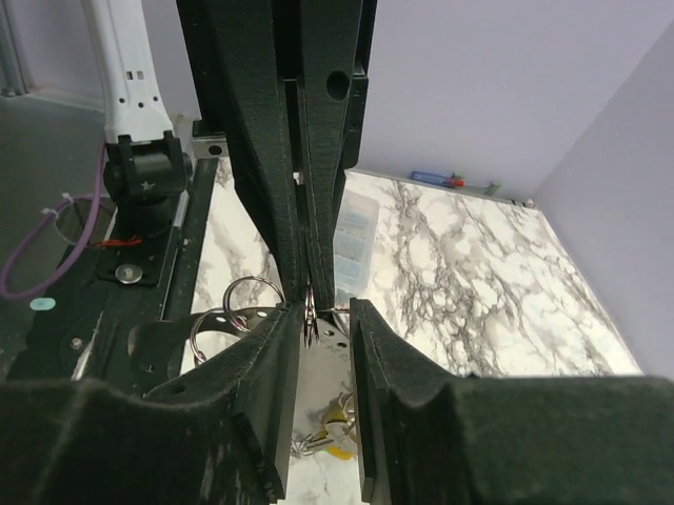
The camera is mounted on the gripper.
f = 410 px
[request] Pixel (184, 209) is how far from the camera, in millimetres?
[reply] 605 millimetres from the camera.
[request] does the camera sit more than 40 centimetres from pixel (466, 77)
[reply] Yep
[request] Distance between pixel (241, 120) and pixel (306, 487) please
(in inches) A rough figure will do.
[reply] 15 inches or so.
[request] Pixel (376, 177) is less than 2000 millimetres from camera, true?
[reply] Yep
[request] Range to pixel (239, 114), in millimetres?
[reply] Roughly 137 millimetres from the viewpoint.
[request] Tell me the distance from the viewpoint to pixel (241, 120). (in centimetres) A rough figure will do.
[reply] 14 centimetres.
